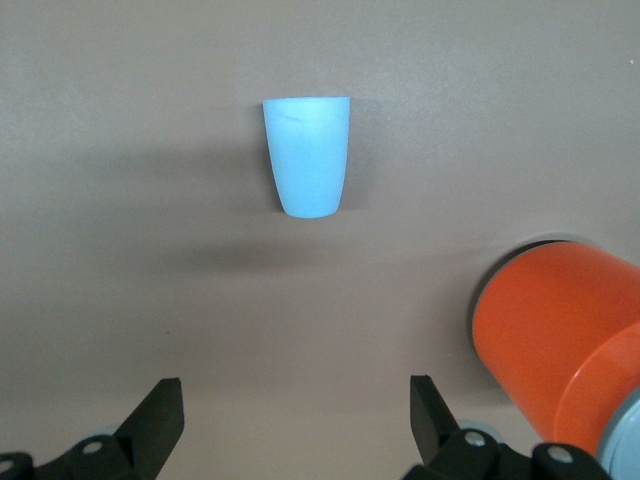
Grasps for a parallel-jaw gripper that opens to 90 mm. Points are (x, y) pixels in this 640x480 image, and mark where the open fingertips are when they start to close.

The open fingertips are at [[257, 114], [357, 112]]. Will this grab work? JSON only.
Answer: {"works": true}

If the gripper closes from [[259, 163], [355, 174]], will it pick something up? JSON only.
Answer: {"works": true}

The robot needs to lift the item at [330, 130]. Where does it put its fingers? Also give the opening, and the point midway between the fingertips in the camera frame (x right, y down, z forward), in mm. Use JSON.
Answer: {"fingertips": [[261, 158], [351, 175]], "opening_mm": 84, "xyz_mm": [-14, -69, 357]}

